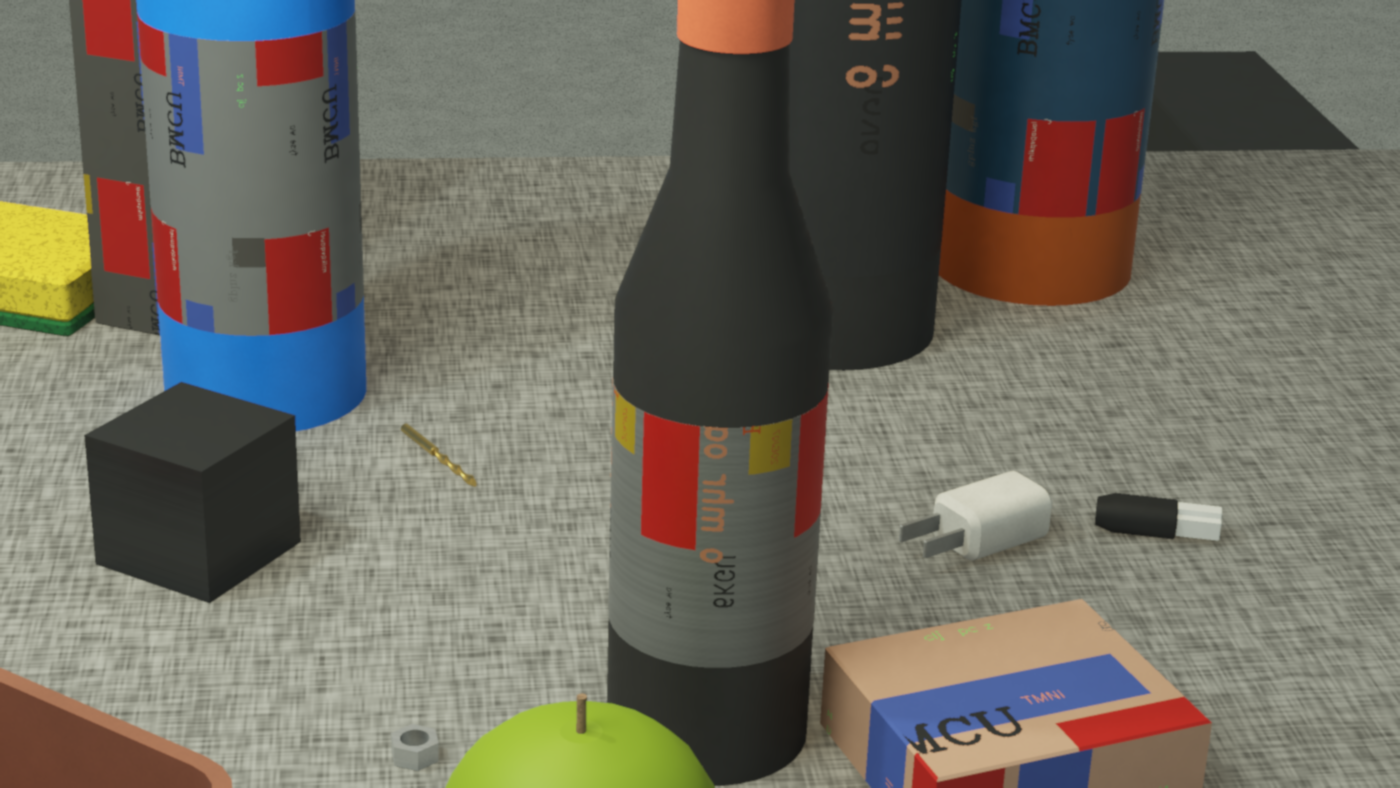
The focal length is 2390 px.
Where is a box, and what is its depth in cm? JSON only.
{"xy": [1011, 707], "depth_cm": 67.9}
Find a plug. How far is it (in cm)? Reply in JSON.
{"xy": [1157, 517], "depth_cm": 82.4}
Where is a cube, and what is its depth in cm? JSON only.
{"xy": [193, 490], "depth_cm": 75.4}
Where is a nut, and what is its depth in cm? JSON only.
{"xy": [414, 747], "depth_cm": 68.9}
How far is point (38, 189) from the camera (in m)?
1.096
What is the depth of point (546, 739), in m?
0.587
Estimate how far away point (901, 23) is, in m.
0.889
